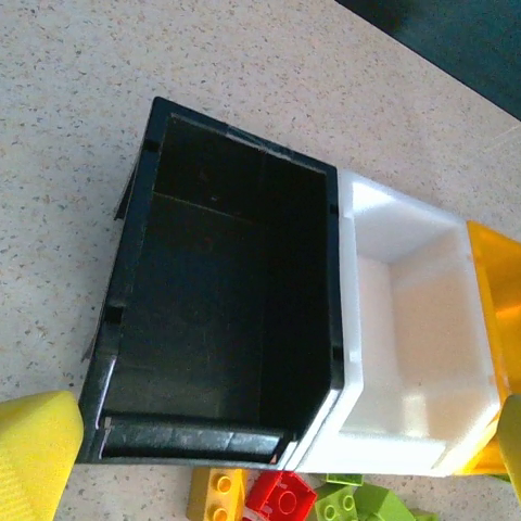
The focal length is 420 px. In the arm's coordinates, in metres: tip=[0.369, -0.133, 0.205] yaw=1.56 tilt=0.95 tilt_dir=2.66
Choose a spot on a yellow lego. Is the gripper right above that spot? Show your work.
Yellow lego: pixel (217, 494)
Where the gripper would land: (147, 410)
Gap right in the picture: about 0.055 m
Gap up in the picture: about -0.044 m
Picture right, in the arm's axes = (cos(yaw), sin(yaw)) = (cos(1.56), sin(1.56)) = (0.011, 1.000)
Picture up, in the arm's axes = (-sin(yaw), cos(yaw)) = (-1.000, 0.011)
Move = gap right * picture right + gap up * picture up = 0.055 * (0.011, 1.000) + (-0.044) * (-1.000, 0.011) = (0.045, 0.055) m
New position = tip + move = (0.369, -0.133) + (0.045, 0.055) = (0.414, -0.078) m
Length of the move = sqrt(0.045^2 + 0.055^2) = 0.071 m
Lined up (within 0.02 m)? 0.071 >= 0.02, so no
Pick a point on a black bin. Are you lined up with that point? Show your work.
Black bin: pixel (219, 326)
Where the gripper would land: (147, 410)
Gap right in the picture: about 0.057 m
Gap up in the picture: about 0.054 m
Picture right, in the arm's axes = (cos(yaw), sin(yaw)) = (cos(1.56), sin(1.56)) = (0.011, 1.000)
Picture up, in the arm's axes = (-sin(yaw), cos(yaw)) = (-1.000, 0.011)
Move = gap right * picture right + gap up * picture up = 0.057 * (0.011, 1.000) + 0.054 * (-1.000, 0.011) = (-0.053, 0.058) m
New position = tip + move = (0.369, -0.133) + (-0.053, 0.058) = (0.316, -0.075) m
Length of the move = sqrt((-0.053)^2 + 0.058^2) = 0.079 m
Lined up (within 0.02 m)? 0.079 >= 0.02, so no
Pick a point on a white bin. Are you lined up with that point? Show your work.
White bin: pixel (413, 337)
Where the gripper would land: (147, 410)
Gap right in the picture: about 0.214 m
Gap up in the picture: about 0.057 m
Picture right, in the arm's axes = (cos(yaw), sin(yaw)) = (cos(1.56), sin(1.56)) = (0.011, 1.000)
Picture up, in the arm's axes = (-sin(yaw), cos(yaw)) = (-1.000, 0.011)
Move = gap right * picture right + gap up * picture up = 0.214 * (0.011, 1.000) + 0.057 * (-1.000, 0.011) = (-0.055, 0.215) m
New position = tip + move = (0.369, -0.133) + (-0.055, 0.215) = (0.314, 0.082) m
Length of the move = sqrt((-0.055)^2 + 0.215^2) = 0.222 m
Lined up (within 0.02 m)? 0.222 >= 0.02, so no
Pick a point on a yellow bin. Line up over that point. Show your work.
Yellow bin: pixel (516, 293)
Where the gripper would land: (147, 410)
Gap right in the picture: about 0.313 m
Gap up in the picture: about 0.099 m
Picture right, in the arm's axes = (cos(yaw), sin(yaw)) = (cos(1.56), sin(1.56)) = (0.011, 1.000)
Picture up, in the arm's axes = (-sin(yaw), cos(yaw)) = (-1.000, 0.011)
Move = gap right * picture right + gap up * picture up = 0.313 * (0.011, 1.000) + 0.099 * (-1.000, 0.011) = (-0.096, 0.314) m
New position = tip + move = (0.369, -0.133) + (-0.096, 0.314) = (0.273, 0.181) m
Length of the move = sqrt((-0.096)^2 + 0.314^2) = 0.328 m
Already lined up (within 0.02 m)? 0.328 >= 0.02, so no
